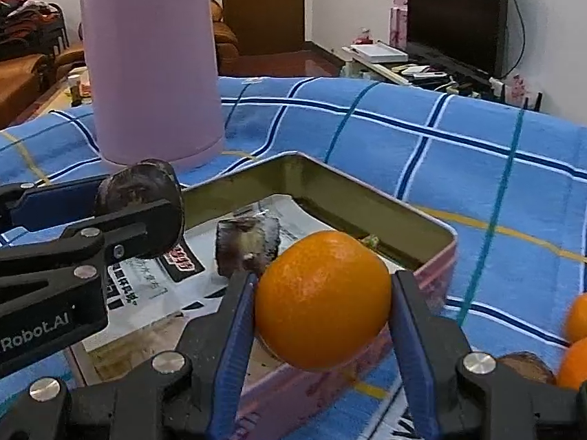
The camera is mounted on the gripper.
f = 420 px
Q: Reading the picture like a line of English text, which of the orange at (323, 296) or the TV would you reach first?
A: the orange
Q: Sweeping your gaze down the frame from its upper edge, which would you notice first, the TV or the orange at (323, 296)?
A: the TV
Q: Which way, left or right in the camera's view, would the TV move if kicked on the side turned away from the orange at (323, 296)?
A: left
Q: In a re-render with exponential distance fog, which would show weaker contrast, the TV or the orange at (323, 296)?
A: the TV
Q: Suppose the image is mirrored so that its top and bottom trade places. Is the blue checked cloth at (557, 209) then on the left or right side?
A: right
